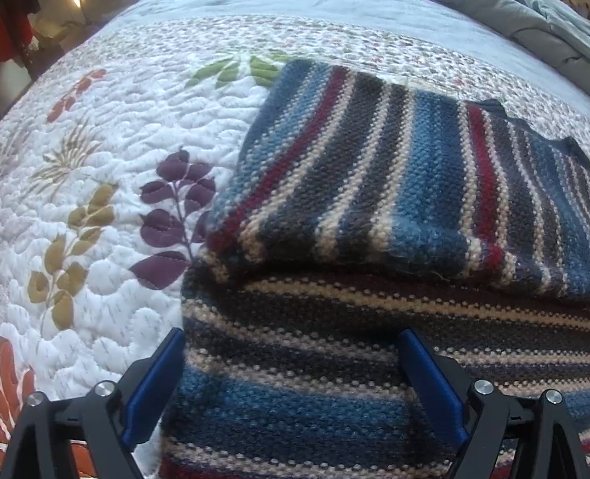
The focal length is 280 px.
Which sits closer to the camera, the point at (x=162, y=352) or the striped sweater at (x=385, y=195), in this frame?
Pretty sure it's the point at (x=162, y=352).
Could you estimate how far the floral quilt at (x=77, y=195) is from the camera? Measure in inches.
6.1 in.
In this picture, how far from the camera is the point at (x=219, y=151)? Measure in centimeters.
Its depth is about 17.0 cm.
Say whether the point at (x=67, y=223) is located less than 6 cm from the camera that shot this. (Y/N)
N
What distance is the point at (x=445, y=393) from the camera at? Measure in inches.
2.7 in or so.
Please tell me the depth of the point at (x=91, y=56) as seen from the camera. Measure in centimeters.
Approximately 29.3 cm.
